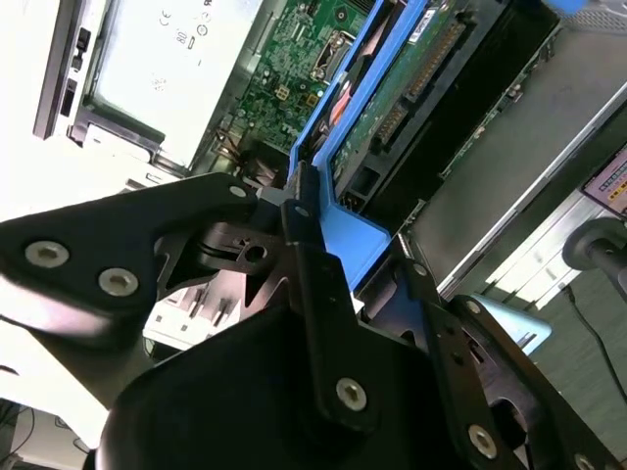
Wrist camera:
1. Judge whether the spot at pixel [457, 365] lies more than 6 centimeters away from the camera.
Yes
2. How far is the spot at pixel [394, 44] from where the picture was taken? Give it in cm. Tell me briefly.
It's about 14.1 centimeters away.
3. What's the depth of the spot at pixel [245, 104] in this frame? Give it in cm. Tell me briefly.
Maybe 40.6 centimeters.
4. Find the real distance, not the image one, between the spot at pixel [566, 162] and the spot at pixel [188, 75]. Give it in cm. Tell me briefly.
Approximately 27.4 centimeters.
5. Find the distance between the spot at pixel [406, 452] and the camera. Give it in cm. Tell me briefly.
The spot at pixel [406, 452] sits about 6.6 centimeters away.
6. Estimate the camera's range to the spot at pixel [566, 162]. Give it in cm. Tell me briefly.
Roughly 28.0 centimeters from the viewpoint.
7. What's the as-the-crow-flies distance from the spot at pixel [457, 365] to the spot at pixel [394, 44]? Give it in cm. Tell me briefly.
Roughly 11.3 centimeters.
